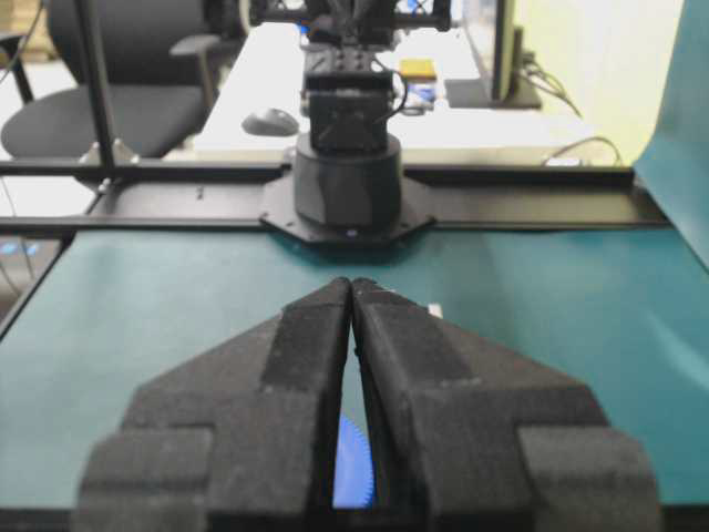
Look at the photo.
What's the distance from my viewpoint to the point at (x=153, y=126)?
6.0 feet
From the camera, how far is the point at (x=108, y=40)?
6.8 feet
Which has the lower depth value, the point at (x=61, y=113) or the point at (x=201, y=458)?
the point at (x=201, y=458)
If I'm looking through this camera, how far away is the point at (x=48, y=130)?
6.0 feet
How far is the point at (x=101, y=468) from the point at (x=61, y=113)?
6.7 feet
